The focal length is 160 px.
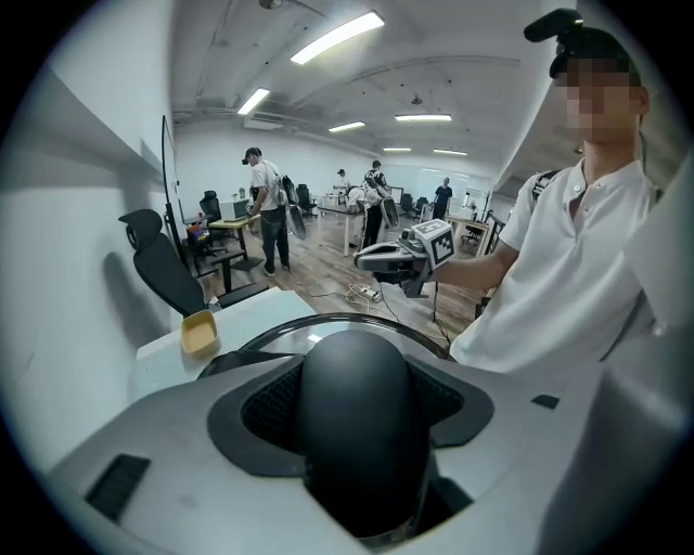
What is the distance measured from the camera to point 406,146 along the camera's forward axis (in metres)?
4.970

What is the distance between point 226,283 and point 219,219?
2.824 meters

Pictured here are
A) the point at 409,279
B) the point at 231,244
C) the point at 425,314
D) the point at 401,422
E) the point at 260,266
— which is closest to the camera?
the point at 401,422

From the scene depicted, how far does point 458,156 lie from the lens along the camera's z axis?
4160 millimetres

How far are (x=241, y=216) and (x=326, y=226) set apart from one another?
2.669 m

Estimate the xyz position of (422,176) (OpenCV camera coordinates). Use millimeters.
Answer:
(2581, -3629, 5043)

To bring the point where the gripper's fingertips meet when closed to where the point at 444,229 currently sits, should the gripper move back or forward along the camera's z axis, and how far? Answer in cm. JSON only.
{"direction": "forward", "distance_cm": 15.9}

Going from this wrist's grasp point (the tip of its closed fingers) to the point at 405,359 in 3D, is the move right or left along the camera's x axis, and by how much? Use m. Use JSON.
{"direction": "right", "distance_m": 0.029}

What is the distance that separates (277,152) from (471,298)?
581.6cm

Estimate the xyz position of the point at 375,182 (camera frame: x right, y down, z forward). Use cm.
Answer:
(36.5, -134.6, 212.1)

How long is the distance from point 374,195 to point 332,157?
14.657 ft

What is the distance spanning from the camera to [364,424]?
2.65 inches

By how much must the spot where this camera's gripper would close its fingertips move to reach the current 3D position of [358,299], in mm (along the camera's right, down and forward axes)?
(88, 199, 1742)

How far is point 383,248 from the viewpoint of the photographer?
0.333 m

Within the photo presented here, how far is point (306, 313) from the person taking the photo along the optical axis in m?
0.554

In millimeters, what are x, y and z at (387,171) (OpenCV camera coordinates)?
(1465, -4123, 5664)

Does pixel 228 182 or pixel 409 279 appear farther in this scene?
pixel 228 182

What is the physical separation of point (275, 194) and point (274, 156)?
3.657 meters

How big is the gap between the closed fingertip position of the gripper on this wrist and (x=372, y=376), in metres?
0.023

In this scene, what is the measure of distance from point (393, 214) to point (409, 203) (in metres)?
3.926

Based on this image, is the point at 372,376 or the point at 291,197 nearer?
the point at 372,376

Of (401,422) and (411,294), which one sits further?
(411,294)

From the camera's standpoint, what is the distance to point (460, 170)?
4299mm

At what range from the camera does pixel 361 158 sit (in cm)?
578.3

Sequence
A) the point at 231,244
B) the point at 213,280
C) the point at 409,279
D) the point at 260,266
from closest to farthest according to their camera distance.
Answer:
1. the point at 409,279
2. the point at 213,280
3. the point at 260,266
4. the point at 231,244

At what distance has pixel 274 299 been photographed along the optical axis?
59.8 cm

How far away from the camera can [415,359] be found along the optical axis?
0.319 ft
